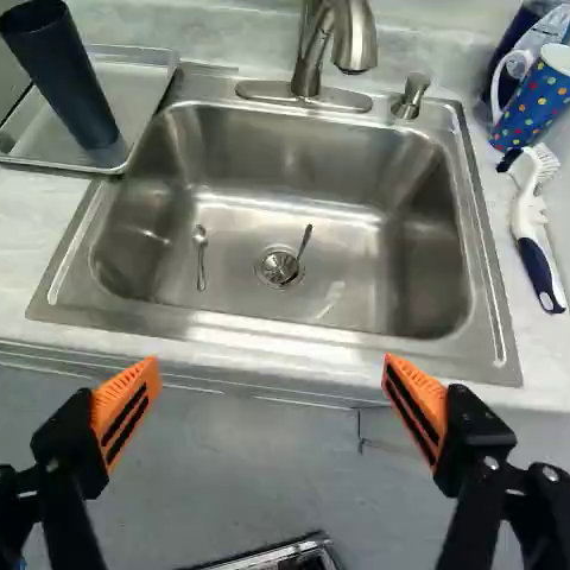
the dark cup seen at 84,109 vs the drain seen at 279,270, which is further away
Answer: The drain
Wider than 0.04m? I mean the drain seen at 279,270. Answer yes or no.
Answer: Yes
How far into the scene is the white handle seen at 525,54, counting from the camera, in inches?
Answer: Around 15.2in
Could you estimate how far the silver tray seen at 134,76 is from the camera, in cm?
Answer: Around 50.5cm
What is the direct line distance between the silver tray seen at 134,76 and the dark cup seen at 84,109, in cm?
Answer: Around 21.1cm
